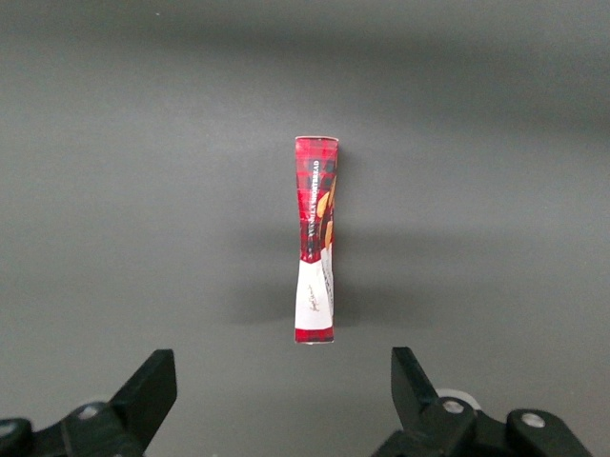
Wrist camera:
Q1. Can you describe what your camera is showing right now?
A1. A slim red, white and black tartan-patterned packet with a white section near one end lies on a plain grey surface, with two black gripper fingers visible at the bottom corners.

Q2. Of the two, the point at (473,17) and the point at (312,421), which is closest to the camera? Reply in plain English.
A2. When the point at (473,17) and the point at (312,421) are compared by distance to the camera, the closer is the point at (473,17).

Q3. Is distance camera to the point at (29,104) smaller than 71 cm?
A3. yep

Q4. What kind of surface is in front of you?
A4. It is a plain, smooth grey surface.

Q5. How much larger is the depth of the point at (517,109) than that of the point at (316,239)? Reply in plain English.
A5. With the point at (316,239) set to zero depth, the point at (517,109) sits at 7.6 cm.

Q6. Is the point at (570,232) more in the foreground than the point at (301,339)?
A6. nope

